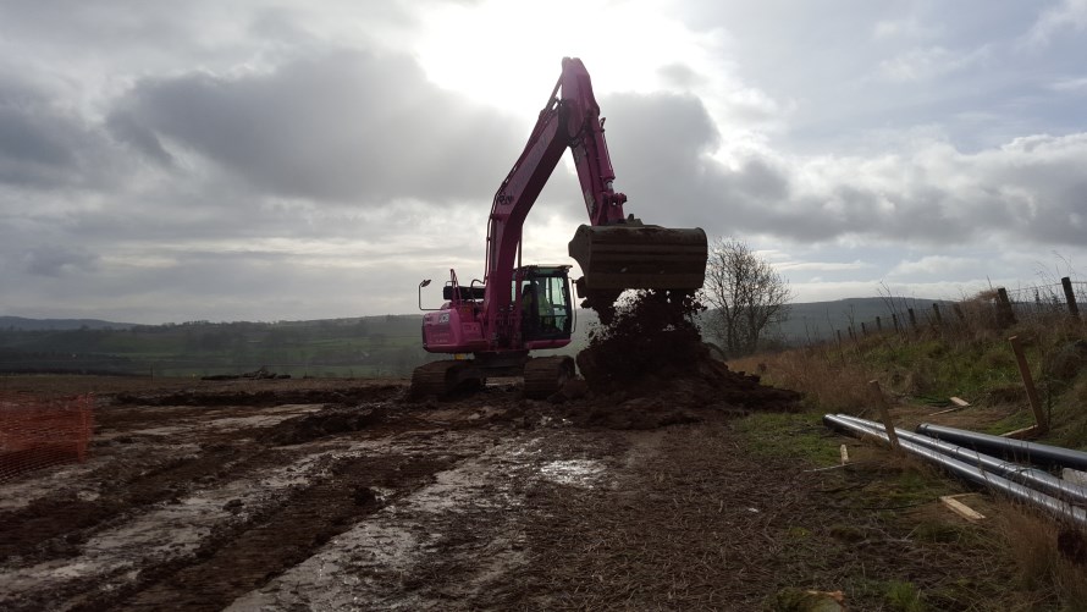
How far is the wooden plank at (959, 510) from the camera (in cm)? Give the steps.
Edges: (942, 496), (980, 520)
Physical span ≈ 30.5 cm
Span in pixels = √((980 − 942)² + (520 − 496)²) = 45 px
Focal length ≈ 700 px
Distance = focal length × physical span ÷ span in pixels = 700 × 30.5 ÷ 45 = 474.4 cm
